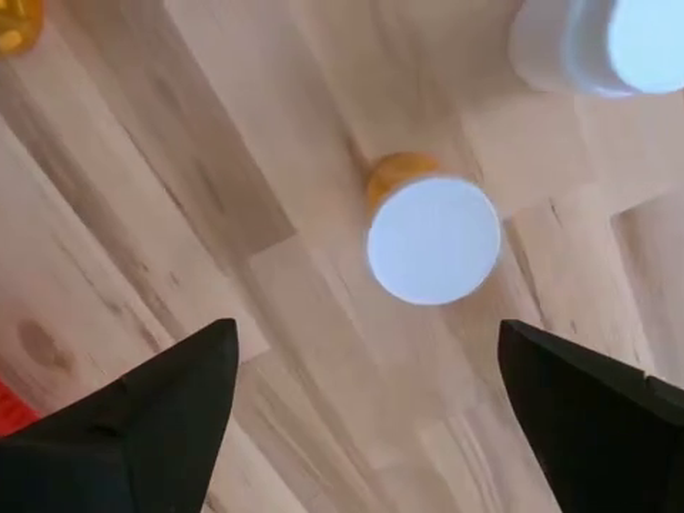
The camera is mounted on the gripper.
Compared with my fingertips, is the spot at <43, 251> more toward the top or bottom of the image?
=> Top
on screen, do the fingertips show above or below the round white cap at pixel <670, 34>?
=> Below
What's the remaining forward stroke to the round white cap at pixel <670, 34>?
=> 4.3cm
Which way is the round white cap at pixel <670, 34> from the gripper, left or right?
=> Right
